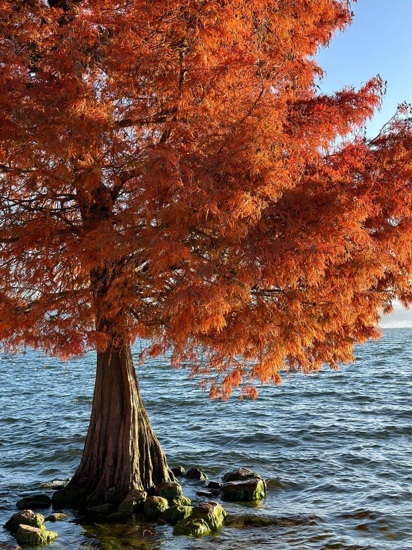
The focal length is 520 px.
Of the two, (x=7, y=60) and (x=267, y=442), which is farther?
(x=267, y=442)

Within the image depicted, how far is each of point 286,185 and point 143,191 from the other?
6.03ft

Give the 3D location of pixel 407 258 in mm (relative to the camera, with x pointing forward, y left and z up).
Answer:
(8852, -3401, 279)

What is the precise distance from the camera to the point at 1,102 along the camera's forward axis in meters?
7.10

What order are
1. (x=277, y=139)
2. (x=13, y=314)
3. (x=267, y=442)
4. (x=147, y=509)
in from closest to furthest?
(x=277, y=139) → (x=13, y=314) → (x=147, y=509) → (x=267, y=442)

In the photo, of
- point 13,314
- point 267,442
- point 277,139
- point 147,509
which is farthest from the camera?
point 267,442

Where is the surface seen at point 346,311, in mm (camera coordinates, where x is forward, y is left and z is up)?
(8047, -2157, -556)

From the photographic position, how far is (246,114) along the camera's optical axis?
6512mm

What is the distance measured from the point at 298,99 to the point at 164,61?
2.82m

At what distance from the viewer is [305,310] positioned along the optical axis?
800cm

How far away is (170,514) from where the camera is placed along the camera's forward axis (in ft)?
30.5

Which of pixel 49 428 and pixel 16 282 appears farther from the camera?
pixel 49 428

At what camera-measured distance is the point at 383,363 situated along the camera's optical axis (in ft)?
112

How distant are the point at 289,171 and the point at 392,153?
2.11m

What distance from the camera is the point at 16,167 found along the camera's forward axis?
8555mm

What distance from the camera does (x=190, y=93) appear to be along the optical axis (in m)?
7.19

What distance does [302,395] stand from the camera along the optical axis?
22219 millimetres

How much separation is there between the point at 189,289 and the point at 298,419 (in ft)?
43.5

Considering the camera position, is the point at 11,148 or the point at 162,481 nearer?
the point at 11,148

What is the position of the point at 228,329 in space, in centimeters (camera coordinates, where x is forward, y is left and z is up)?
(802, -34, -83)

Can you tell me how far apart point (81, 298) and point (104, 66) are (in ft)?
11.4

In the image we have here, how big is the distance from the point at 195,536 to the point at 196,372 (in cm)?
276

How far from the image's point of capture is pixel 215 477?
484 inches
